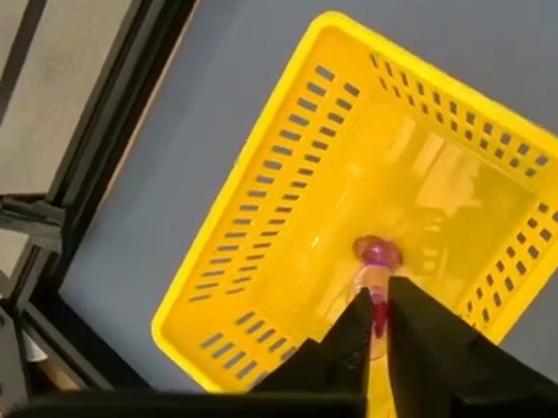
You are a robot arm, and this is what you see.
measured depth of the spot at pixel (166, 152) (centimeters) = 27.1
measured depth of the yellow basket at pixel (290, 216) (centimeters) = 22.2
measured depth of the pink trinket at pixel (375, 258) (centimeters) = 20.6
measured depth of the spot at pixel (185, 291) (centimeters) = 19.6
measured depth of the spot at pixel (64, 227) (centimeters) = 27.1
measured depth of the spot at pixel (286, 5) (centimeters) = 23.2
